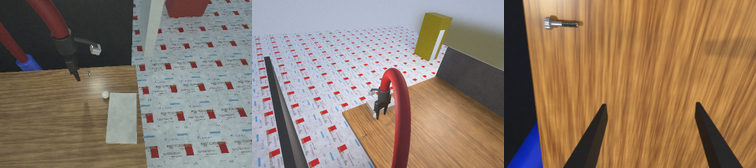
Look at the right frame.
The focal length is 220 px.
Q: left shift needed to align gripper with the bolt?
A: Yes.
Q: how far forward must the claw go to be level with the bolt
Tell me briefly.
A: The bolt is 0.125 m ahead.
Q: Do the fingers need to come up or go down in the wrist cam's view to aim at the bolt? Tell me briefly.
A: It's up.
